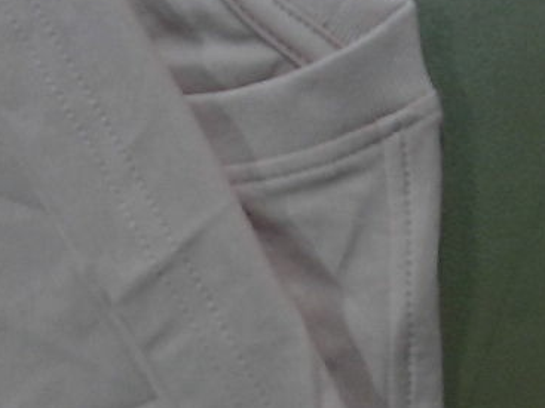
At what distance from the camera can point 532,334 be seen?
14.2 cm

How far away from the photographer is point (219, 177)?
0.481 ft

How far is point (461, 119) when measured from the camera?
0.473 ft

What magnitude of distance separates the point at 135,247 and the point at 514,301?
0.081 metres

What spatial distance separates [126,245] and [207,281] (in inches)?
0.75

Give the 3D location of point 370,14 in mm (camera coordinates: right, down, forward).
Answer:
(21, -40, 144)

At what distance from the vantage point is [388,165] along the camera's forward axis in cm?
14.4

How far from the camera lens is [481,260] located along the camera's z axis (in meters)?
0.144

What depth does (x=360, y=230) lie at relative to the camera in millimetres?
145

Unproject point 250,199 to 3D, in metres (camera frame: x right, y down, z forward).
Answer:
(-0.005, -0.001, 0.149)

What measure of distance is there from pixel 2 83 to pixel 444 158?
3.80 inches

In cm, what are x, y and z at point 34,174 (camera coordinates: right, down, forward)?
(-5.2, -0.6, 15.2)

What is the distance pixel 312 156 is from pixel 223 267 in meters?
0.030

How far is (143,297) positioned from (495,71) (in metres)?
0.089

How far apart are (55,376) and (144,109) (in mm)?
62

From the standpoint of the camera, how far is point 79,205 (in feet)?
0.495

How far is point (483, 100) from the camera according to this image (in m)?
0.144

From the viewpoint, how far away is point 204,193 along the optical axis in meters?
0.147
